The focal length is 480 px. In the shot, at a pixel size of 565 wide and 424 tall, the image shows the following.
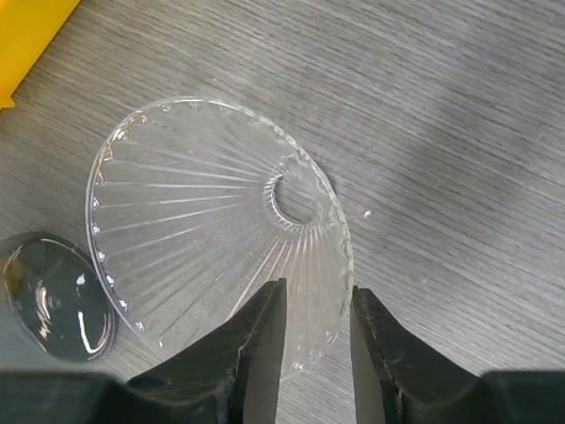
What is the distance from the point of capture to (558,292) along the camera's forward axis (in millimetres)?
188

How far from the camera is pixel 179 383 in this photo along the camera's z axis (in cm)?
7.3

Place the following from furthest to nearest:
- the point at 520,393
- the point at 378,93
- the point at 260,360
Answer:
the point at 378,93 → the point at 260,360 → the point at 520,393

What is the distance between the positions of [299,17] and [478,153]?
9.3cm

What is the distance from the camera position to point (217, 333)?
102mm

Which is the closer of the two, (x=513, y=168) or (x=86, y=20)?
(x=513, y=168)

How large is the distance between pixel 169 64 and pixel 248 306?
15.3 centimetres

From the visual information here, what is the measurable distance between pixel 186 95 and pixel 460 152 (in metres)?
0.13

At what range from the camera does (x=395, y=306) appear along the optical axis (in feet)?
0.71

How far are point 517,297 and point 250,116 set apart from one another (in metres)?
0.14

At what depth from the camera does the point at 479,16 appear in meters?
0.18

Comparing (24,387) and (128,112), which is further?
(128,112)

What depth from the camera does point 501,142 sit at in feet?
0.61

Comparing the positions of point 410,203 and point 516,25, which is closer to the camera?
point 516,25

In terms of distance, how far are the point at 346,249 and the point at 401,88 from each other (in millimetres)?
73

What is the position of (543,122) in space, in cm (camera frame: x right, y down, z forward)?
(10.0, -3.4, 17.8)

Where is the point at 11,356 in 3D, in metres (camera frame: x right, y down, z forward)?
(-0.143, 0.077, 0.263)

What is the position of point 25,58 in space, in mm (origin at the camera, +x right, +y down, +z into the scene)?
(-125, -74, 250)

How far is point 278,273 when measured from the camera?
0.24 meters

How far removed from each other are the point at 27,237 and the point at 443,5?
0.25 meters

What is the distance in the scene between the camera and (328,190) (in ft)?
0.70

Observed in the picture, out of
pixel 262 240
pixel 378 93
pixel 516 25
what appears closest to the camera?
pixel 516 25

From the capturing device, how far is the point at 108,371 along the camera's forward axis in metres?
0.30
